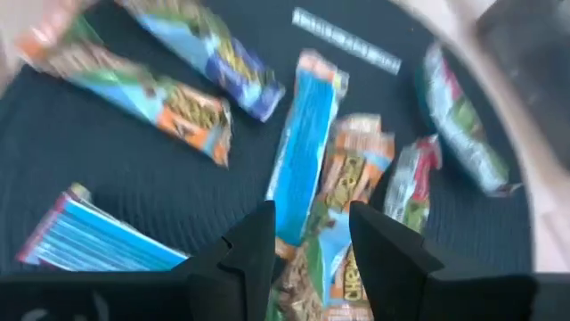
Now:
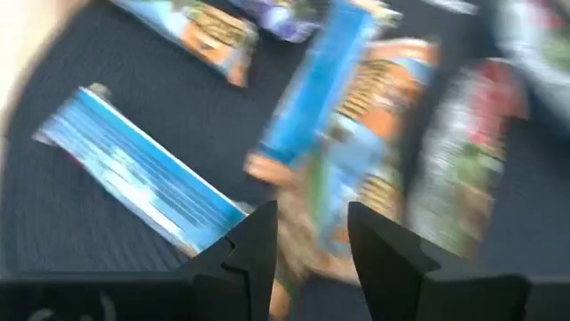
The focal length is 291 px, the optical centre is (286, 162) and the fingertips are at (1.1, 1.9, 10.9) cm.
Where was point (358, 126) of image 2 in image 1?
[340, 214]
